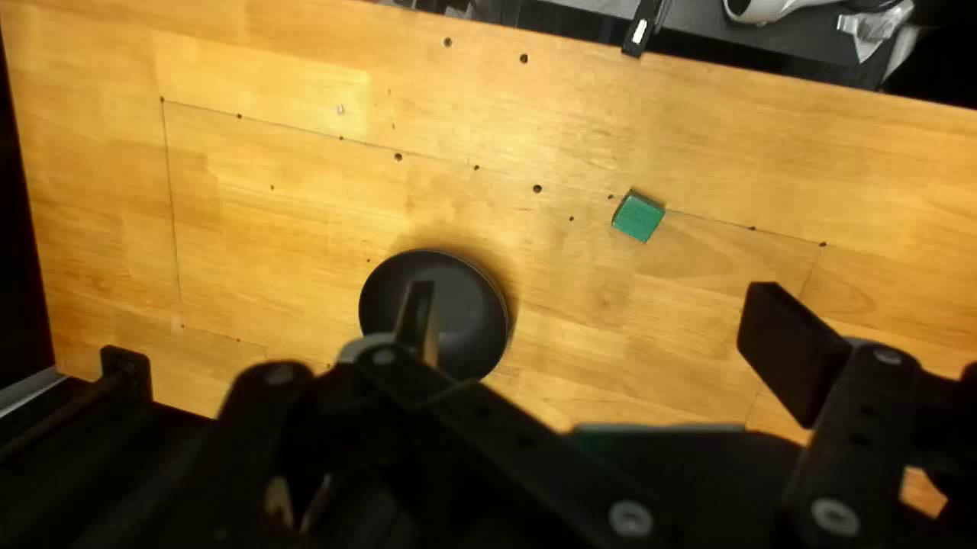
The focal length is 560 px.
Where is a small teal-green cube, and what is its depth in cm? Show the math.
Location: (639, 214)
Edges: (619, 206), (656, 226)
Span in pixels = √((656 - 619)² + (226 - 206)²) = 42 px
True span ≈ 4.2 cm
Distance from the camera = focal length · true span / span in pixels = 560 · 4.2 / 42 = 56.0 cm
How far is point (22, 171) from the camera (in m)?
0.751
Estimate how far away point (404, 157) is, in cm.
61.8
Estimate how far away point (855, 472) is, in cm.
7.5
